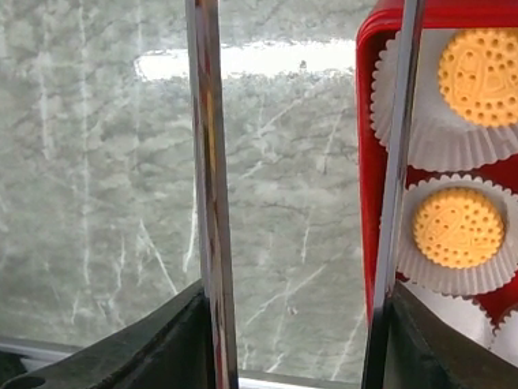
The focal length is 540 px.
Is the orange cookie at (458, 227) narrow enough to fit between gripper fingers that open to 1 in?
No
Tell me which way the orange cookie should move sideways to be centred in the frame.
left
